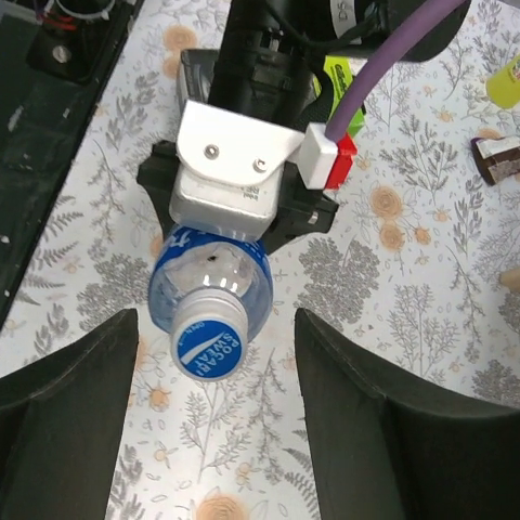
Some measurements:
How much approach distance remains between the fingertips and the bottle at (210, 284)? 25 mm
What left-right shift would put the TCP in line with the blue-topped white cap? 2 mm to the left
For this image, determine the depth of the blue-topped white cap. 157 mm
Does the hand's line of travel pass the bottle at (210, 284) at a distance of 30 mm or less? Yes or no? yes
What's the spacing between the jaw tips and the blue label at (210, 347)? 15 mm
